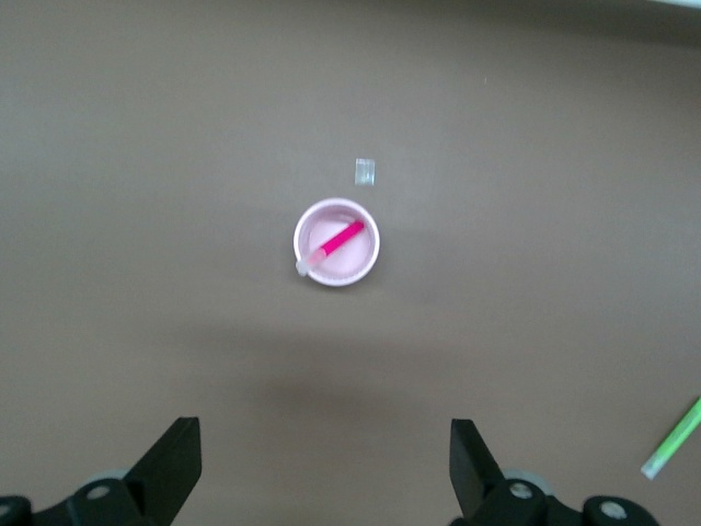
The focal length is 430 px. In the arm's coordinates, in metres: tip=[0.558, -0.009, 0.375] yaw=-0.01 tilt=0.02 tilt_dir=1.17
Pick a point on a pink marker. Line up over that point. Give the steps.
Pink marker: at (354, 229)
Spot straight below the gripper: (343, 297)
Error right in the picture ≈ 0.014 m
Error up in the picture ≈ 0.083 m
Picture right, in the arm's axes = (cos(yaw), sin(yaw)) = (cos(-0.01), sin(-0.01)) = (1.000, -0.010)
Picture up, in the arm's axes = (-sin(yaw), cos(yaw)) = (0.010, 1.000)
Move = error right · picture right + error up · picture up = 0.014 · (1.000, -0.010) + 0.083 · (0.010, 1.000) = (0.015, 0.083) m
Target = tip + move = (0.558, -0.009) + (0.015, 0.083) = (0.573, 0.074) m
Distance to move = √(0.015² + 0.083²) = 0.084 m
Already lined up (within 0.02 m)? 0.084 ≥ 0.02, so no
